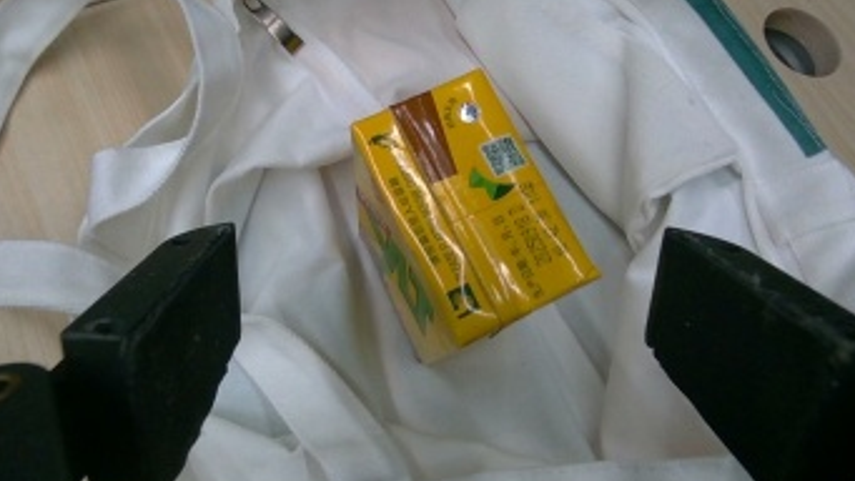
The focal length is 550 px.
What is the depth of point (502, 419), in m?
0.222
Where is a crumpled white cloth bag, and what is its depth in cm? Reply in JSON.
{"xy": [613, 101], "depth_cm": 24.1}
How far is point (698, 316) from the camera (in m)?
0.085
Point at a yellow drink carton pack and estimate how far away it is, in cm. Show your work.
Pixel: (465, 241)
Edge pixels: (402, 101), (512, 321)
Apparent size = sqrt((512 - 402)^2 + (321 - 101)^2) = 246 px
Real size: about 6.3 cm
Distance from the camera = focal length * real size / apparent size = 550 * 6.3 / 246 = 14.1 cm
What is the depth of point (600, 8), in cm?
25.1
